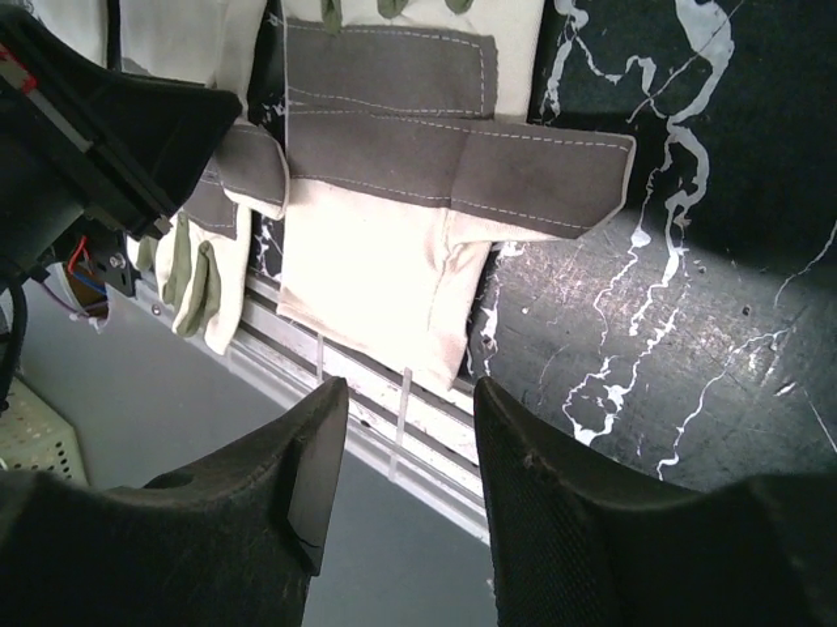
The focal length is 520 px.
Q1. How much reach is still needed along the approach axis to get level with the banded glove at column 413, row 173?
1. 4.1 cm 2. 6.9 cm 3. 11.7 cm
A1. 3

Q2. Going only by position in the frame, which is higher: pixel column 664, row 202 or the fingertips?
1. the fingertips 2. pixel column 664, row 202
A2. 2

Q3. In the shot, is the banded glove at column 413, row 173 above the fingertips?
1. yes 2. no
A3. 1

